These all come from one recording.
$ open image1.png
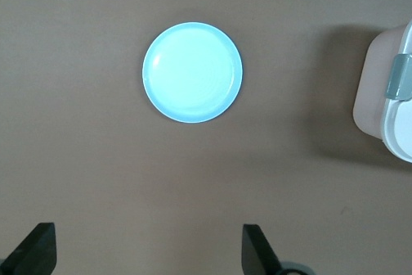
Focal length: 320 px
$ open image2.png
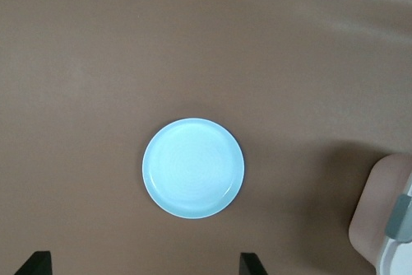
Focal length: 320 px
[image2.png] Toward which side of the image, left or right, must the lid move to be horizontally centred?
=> left
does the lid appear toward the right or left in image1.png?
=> right
